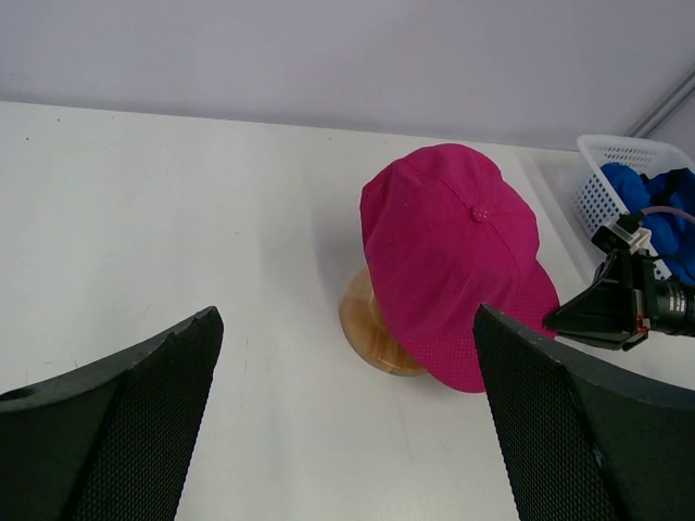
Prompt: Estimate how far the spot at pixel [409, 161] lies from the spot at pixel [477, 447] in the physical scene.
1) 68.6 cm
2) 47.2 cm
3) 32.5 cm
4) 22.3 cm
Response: 3

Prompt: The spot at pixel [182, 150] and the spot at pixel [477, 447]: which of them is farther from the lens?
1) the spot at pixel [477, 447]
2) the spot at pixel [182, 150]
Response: 2

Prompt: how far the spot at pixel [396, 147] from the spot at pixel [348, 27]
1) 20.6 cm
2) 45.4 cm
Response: 1

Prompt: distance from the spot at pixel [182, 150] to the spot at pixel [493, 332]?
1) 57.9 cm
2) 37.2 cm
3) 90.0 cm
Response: 1

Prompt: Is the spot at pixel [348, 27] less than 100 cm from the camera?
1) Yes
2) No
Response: 1

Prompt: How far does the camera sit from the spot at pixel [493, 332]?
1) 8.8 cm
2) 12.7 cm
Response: 2

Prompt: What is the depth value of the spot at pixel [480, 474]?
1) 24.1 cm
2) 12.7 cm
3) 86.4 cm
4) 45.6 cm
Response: 4

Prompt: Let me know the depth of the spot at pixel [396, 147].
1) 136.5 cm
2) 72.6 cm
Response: 2

